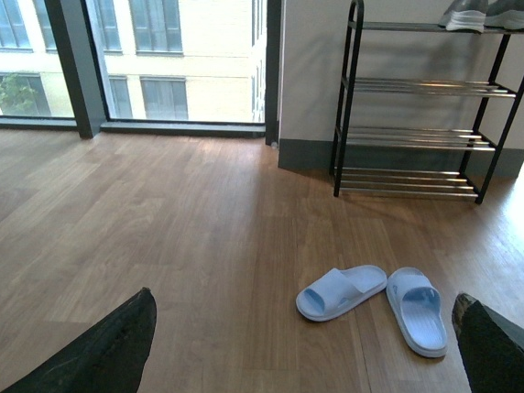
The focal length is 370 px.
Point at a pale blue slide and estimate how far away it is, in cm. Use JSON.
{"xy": [340, 289], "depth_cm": 78.8}
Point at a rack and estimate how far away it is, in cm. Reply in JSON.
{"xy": [453, 183], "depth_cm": 132.0}
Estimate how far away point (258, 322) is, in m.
0.749
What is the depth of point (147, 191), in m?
1.231
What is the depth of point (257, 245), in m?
0.968
